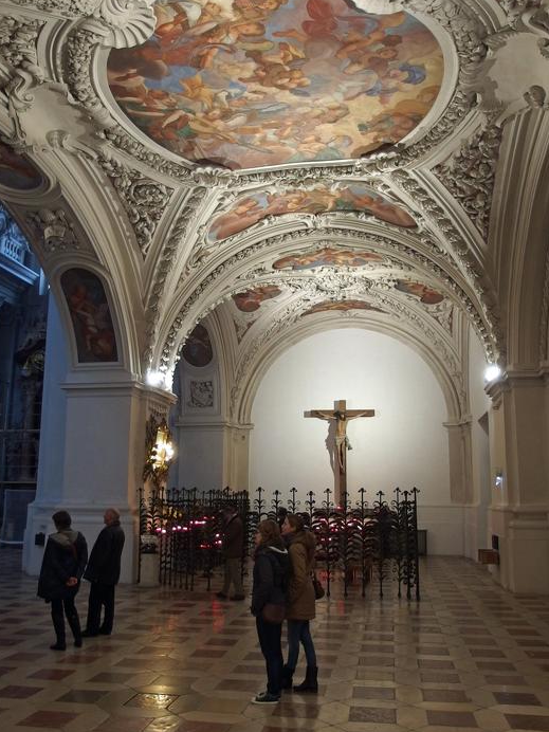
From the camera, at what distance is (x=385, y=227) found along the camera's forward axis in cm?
1378

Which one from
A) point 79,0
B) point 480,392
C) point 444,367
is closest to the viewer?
point 79,0

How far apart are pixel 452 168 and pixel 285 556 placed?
25.2ft

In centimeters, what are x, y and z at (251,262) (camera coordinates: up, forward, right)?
(218, 1516, -49)

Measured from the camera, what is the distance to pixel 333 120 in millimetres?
10030

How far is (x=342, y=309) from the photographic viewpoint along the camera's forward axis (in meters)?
21.0

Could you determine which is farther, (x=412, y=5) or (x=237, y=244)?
(x=237, y=244)

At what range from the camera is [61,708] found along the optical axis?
16.9 feet

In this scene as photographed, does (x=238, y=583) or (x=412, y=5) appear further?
(x=238, y=583)

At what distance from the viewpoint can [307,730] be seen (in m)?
4.70

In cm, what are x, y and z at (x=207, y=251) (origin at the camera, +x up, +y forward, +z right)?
(225, 1409, -131)

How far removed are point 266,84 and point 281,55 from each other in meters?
0.65

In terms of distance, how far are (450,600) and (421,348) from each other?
10.9 m

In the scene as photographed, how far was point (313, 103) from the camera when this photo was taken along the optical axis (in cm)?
955

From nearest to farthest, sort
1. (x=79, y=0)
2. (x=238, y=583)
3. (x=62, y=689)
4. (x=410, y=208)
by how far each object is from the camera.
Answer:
(x=62, y=689)
(x=79, y=0)
(x=238, y=583)
(x=410, y=208)

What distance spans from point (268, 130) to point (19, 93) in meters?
3.35

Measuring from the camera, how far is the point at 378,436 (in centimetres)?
2063

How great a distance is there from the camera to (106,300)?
13066 millimetres

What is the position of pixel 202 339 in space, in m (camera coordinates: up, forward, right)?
(0.75, 19.99, -2.00)

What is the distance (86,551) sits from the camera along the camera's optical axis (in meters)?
7.25

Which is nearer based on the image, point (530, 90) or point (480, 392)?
point (530, 90)

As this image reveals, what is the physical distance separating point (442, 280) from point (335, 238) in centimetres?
233

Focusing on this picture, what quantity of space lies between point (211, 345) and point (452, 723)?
1593 cm
